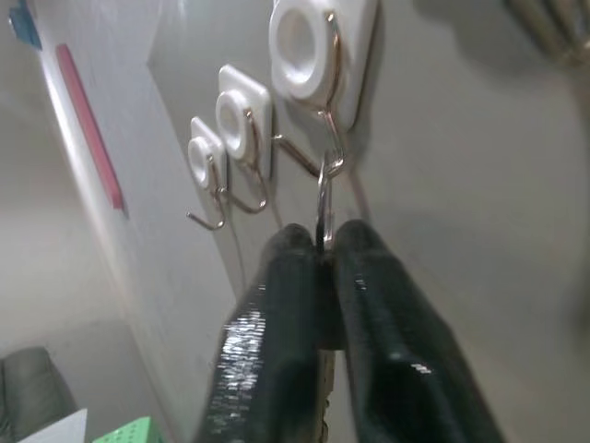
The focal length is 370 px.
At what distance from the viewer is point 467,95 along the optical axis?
0.087 m

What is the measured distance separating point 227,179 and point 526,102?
164 mm

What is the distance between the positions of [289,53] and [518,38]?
0.207ft

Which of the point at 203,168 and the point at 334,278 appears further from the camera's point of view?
the point at 203,168

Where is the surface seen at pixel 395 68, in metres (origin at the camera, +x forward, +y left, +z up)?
(0.096, -0.026, 0.039)

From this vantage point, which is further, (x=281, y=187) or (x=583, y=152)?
(x=281, y=187)

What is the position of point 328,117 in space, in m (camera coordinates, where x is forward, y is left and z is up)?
(0.115, -0.011, 0.031)

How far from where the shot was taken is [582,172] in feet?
0.245

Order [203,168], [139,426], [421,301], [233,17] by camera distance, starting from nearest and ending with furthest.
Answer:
[421,301] < [233,17] < [203,168] < [139,426]

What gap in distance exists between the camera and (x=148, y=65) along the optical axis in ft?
0.942

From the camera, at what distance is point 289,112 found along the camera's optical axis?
0.144 meters

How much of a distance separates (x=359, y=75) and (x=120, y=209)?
0.689 metres

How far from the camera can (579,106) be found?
0.231 ft

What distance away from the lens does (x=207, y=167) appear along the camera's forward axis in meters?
0.211

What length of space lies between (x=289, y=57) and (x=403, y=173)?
0.049 meters

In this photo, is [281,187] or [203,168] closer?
[281,187]

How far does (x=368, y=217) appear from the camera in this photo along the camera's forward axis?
125 millimetres

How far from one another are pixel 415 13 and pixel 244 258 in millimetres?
184

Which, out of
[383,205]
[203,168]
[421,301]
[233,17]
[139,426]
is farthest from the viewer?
[139,426]

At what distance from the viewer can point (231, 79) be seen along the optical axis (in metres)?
0.167

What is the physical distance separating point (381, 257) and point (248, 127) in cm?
10.4

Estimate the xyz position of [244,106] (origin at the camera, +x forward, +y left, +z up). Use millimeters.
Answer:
(159, 21, 47)

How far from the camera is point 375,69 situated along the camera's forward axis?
100 millimetres
